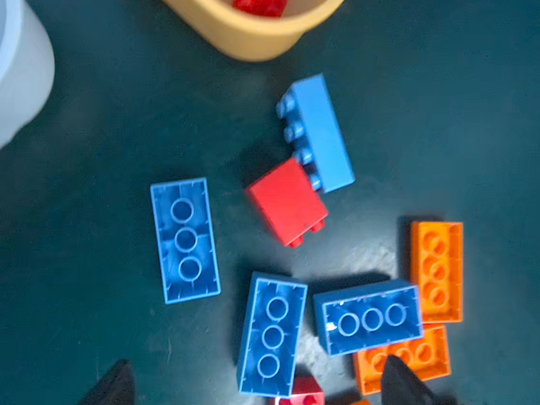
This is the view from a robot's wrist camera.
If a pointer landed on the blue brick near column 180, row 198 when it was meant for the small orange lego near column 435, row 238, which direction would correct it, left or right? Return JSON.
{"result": "right"}
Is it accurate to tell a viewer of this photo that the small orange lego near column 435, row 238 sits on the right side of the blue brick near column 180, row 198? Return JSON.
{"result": "yes"}
